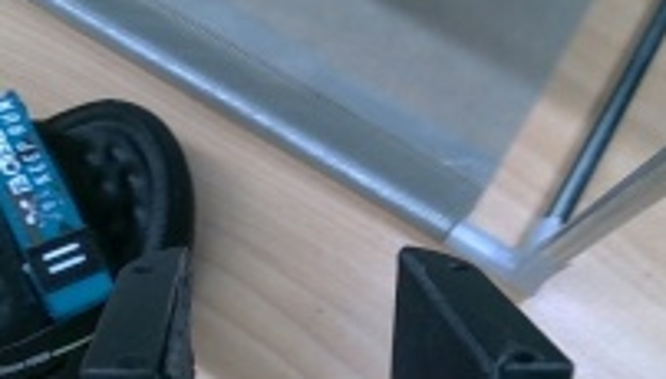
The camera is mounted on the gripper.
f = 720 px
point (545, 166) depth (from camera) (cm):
28.5
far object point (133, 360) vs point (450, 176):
point (450, 176)
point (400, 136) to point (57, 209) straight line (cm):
13.8
